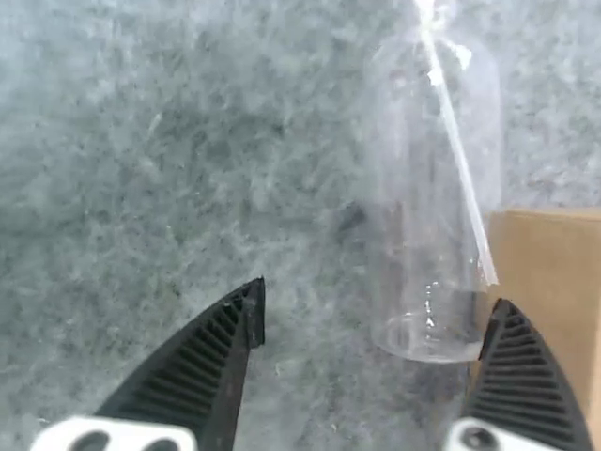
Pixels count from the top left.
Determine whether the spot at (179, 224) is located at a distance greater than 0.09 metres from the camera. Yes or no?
yes

